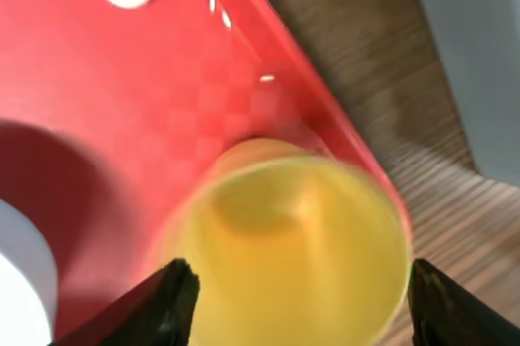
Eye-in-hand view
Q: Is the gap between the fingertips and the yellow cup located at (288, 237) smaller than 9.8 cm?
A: Yes.
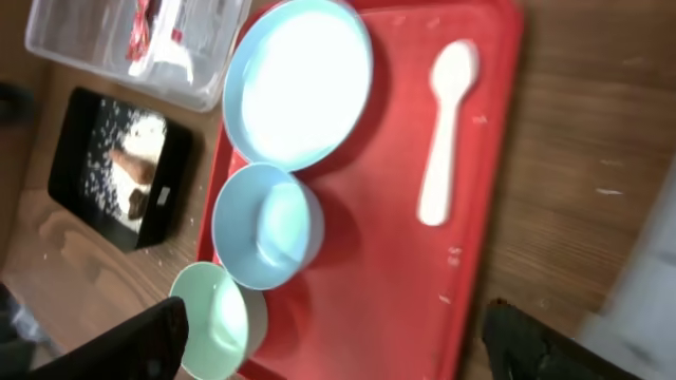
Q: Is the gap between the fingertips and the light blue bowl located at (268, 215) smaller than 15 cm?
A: No.
